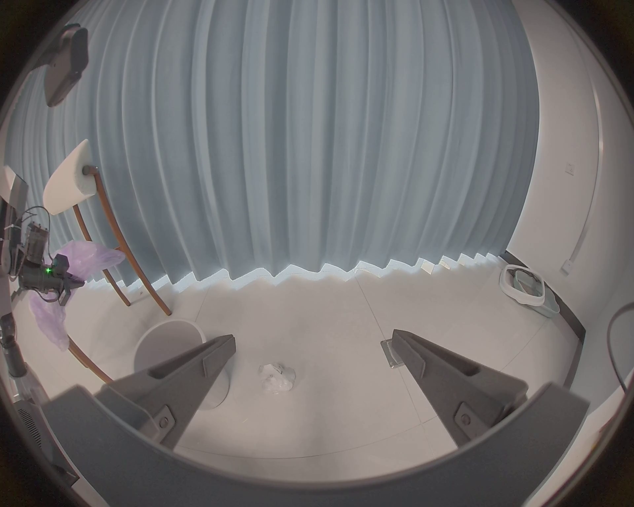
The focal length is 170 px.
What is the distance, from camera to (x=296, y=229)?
821 millimetres

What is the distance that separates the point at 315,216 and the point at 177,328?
649mm

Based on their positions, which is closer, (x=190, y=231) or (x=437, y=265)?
(x=190, y=231)

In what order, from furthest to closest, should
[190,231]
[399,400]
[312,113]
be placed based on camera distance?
[190,231] > [312,113] > [399,400]

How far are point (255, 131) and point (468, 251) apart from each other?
1410mm

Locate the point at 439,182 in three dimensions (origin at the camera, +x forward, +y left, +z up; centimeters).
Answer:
(67.4, -59.3, 34.6)

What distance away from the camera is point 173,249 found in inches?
29.05

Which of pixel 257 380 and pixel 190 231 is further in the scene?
pixel 190 231

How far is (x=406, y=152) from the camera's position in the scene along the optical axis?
2.027 ft

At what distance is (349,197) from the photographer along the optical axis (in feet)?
2.376

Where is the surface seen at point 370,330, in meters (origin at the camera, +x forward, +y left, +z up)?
(0.643, -0.223, -0.306)

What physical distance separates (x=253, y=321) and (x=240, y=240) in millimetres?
381

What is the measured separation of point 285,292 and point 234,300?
25.4 cm

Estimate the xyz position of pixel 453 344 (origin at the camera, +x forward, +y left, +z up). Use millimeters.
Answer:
(536, -570, -372)

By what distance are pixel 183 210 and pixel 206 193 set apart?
4.88 inches

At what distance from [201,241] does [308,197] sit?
561mm

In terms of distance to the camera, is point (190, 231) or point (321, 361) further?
point (190, 231)

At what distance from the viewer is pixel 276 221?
74.1 cm

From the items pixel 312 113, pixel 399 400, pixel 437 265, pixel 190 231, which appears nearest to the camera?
pixel 399 400

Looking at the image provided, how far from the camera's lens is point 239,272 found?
847 mm

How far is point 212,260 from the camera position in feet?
2.732

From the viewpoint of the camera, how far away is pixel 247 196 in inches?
28.00

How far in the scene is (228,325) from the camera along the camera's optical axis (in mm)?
648
